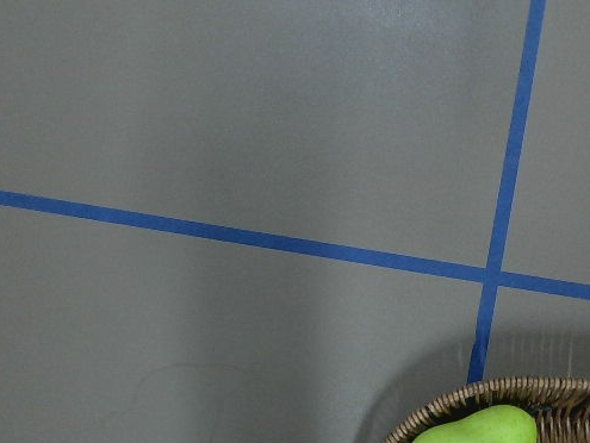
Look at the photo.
I'd like the distance from the camera to the point at 184,55. Report lengths in millimetres. ~386 millimetres.
How far is the point at 138,2 from where the picture was taken in millimetres? ~390 millimetres.
Could you tell me how far apart the point at 405,93 and the point at 57,285 really are in millimetres? ~276 millimetres.
Estimate the camera's range to the point at 137,92. Report lengths in millimetres. ~390 millimetres.
What distance is the point at 492,47 from the camera at in millimetres? ~364 millimetres.
How far is the point at 57,285 from where the picture was taken in millimetres? ~396 millimetres.
